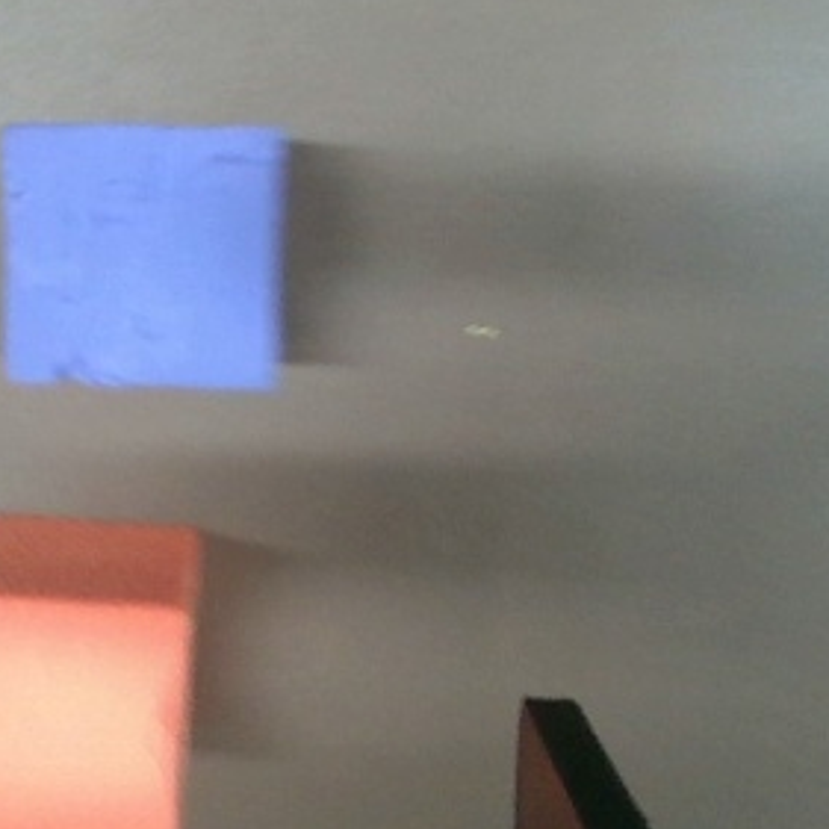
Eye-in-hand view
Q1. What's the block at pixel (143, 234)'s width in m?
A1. That'd be about 0.060 m.

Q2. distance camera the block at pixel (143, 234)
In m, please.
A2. About 0.252 m from the camera.

